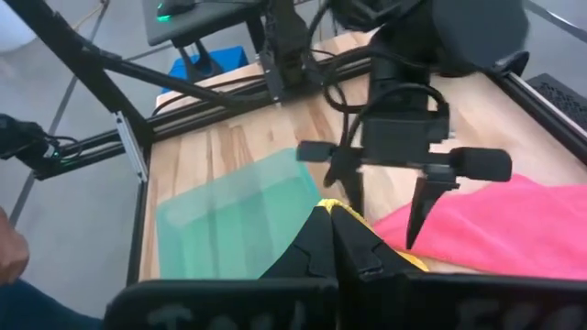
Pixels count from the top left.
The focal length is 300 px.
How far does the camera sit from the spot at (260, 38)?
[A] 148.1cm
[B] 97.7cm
B
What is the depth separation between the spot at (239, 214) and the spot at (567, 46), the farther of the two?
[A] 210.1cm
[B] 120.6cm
B
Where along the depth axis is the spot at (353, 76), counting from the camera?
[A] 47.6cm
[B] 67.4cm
B
